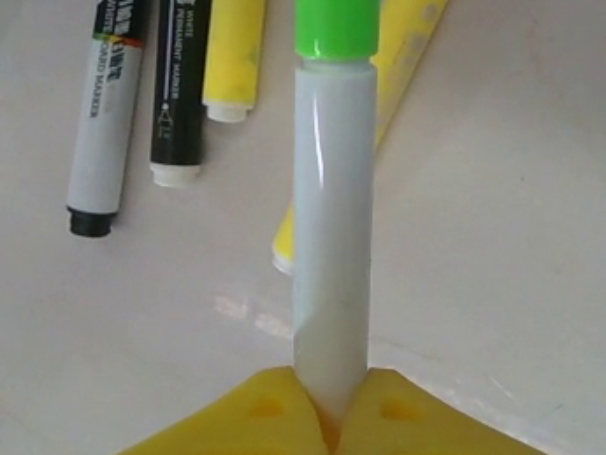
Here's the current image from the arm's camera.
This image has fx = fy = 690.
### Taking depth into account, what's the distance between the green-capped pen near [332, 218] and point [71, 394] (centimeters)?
20.6

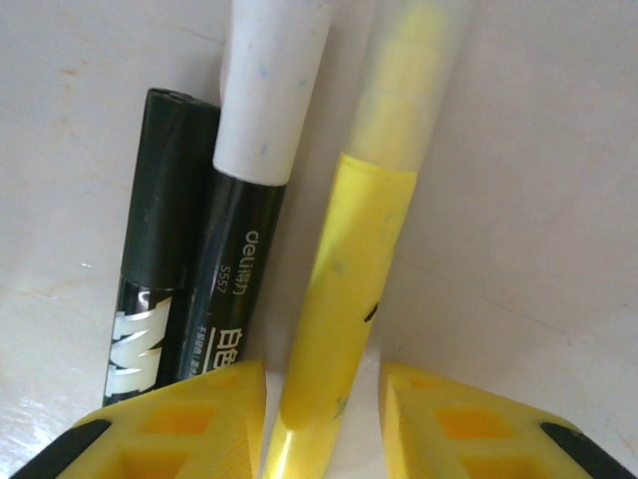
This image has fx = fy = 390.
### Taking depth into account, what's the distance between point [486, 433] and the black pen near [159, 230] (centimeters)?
7.0

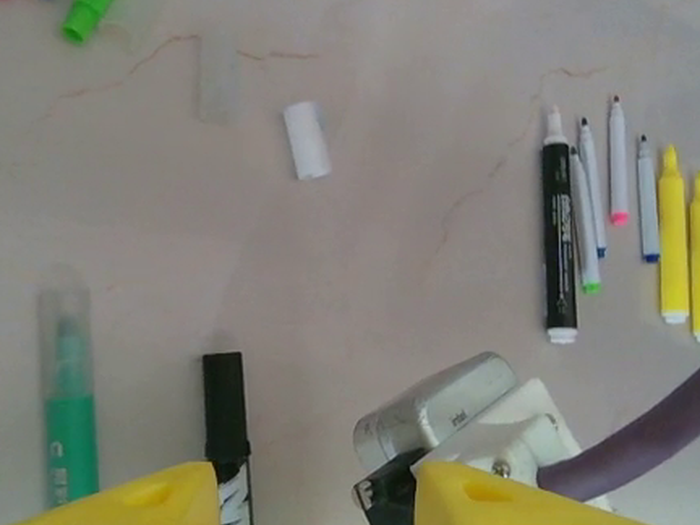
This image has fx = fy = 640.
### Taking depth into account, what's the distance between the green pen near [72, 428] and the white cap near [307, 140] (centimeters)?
14.4

